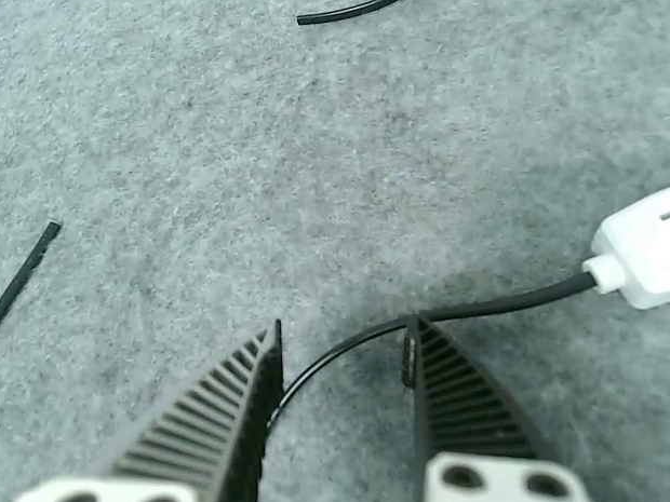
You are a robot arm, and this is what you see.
The direct distance between the white outlet socket at (641, 261) and the surface at (506, 429) works out to 89 mm.
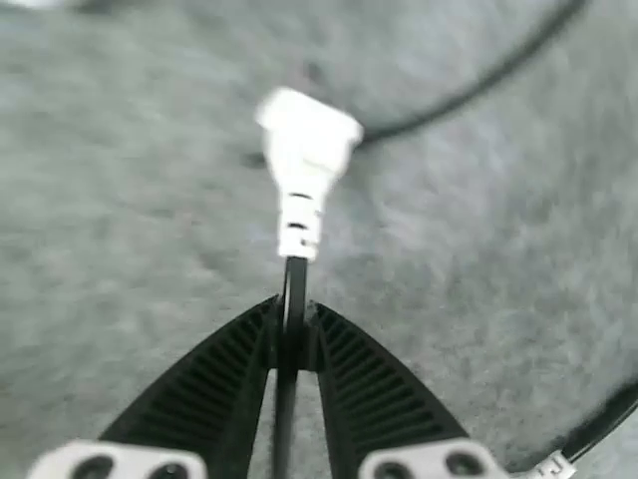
The direct distance between the surface at (592, 279) and the white plug at (298, 223) works out to 115 mm.
